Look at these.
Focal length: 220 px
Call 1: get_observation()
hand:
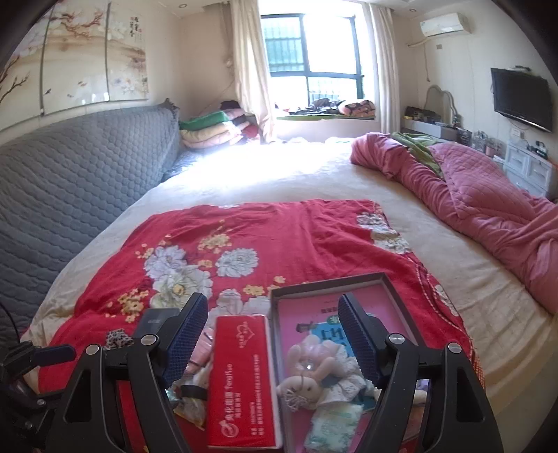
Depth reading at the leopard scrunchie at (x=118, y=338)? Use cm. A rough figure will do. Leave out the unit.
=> 30
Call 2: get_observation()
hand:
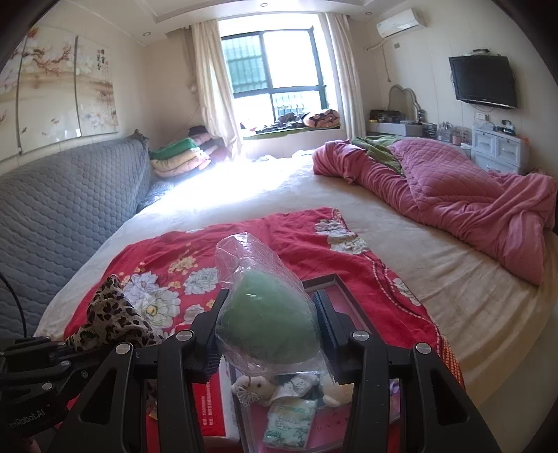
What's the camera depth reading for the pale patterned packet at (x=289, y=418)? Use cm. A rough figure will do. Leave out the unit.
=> 20
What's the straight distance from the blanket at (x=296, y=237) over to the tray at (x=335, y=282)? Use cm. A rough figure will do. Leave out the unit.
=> 22
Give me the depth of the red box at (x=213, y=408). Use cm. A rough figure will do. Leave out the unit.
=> 18
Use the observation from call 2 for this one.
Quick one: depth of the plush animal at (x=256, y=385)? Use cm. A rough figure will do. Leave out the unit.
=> 23
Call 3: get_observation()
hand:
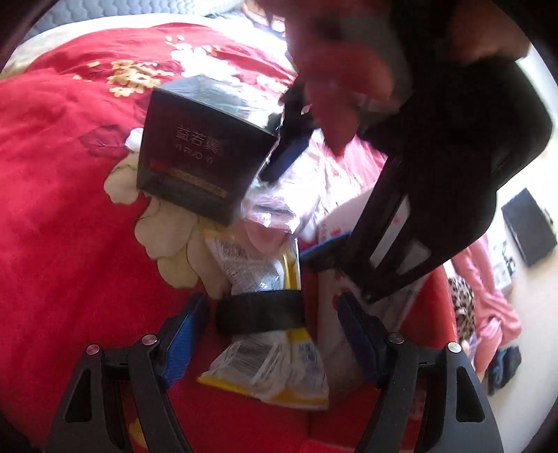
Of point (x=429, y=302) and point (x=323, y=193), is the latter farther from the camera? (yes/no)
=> Yes
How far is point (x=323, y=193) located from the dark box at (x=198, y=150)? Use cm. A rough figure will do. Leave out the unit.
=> 14
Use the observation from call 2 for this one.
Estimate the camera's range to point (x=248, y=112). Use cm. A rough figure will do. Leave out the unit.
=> 311
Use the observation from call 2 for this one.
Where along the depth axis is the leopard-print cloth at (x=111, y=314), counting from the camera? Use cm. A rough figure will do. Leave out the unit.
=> 10
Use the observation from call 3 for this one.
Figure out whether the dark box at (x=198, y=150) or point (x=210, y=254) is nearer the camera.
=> dark box at (x=198, y=150)
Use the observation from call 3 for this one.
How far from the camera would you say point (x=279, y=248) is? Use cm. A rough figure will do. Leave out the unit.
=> 12
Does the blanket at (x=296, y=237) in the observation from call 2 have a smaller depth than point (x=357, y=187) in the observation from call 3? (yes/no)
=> No
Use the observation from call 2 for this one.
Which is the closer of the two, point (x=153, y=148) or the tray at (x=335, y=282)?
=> tray at (x=335, y=282)
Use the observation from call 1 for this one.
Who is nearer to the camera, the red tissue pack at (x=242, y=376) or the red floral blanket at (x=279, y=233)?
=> red tissue pack
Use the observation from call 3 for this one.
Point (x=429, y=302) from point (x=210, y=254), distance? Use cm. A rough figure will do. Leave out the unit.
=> 12
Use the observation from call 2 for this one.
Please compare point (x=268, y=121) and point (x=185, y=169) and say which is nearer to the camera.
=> point (x=185, y=169)
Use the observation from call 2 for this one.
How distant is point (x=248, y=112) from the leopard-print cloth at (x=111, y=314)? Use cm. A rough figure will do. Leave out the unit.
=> 370
